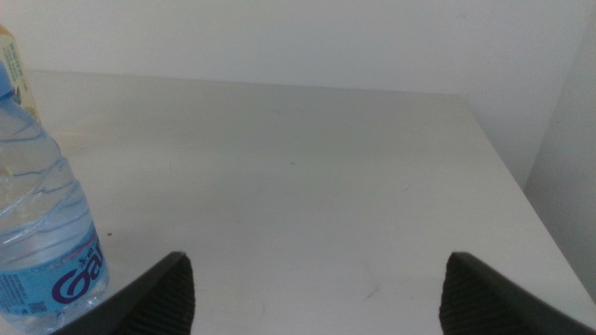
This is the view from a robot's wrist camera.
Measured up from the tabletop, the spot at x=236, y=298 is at 0 cm.
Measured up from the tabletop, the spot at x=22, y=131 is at 13 cm.
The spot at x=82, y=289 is 3 cm above the tabletop.
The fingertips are 14 cm off the tabletop.
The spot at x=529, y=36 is 9 cm above the tabletop.
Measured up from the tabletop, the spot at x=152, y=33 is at 6 cm.
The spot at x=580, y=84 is 4 cm above the tabletop.
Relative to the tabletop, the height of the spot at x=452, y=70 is 3 cm.
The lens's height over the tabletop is 23 cm.
